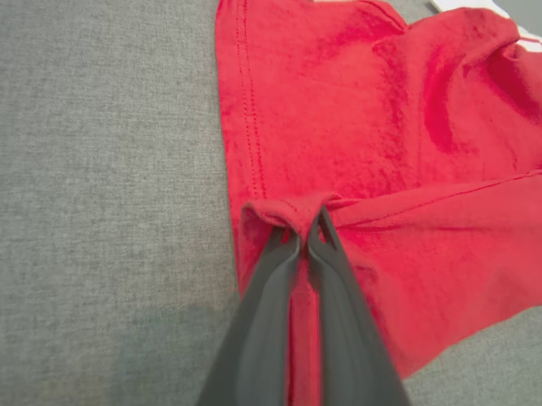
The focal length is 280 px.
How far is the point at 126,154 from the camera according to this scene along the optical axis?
0.412ft

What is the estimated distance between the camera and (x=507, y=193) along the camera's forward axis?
0.515 ft

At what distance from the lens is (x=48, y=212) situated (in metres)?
0.11

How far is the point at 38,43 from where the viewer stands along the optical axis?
132 mm

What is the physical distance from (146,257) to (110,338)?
1.24 inches

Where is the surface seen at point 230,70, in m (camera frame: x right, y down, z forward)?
(-0.022, -0.074, 0.150)

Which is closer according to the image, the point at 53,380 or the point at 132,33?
the point at 53,380

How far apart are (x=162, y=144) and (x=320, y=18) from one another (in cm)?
13.4

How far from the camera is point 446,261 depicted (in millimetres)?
142

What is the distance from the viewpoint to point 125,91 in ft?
0.44

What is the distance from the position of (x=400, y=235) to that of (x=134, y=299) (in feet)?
0.41

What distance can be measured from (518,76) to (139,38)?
0.26 metres

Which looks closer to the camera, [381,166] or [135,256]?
[135,256]

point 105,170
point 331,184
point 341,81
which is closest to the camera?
point 105,170

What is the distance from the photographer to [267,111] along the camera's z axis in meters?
0.15

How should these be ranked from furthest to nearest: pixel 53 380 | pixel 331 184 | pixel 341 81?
1. pixel 341 81
2. pixel 331 184
3. pixel 53 380

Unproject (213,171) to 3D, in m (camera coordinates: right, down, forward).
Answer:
(-0.026, -0.015, 0.131)

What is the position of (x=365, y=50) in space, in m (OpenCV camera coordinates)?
(0.065, -0.105, 0.177)

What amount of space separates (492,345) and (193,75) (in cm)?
22.1

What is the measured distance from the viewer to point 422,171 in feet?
0.52

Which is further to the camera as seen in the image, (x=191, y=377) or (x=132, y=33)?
(x=132, y=33)

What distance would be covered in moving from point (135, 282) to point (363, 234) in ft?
0.34

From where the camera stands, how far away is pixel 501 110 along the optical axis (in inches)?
7.36
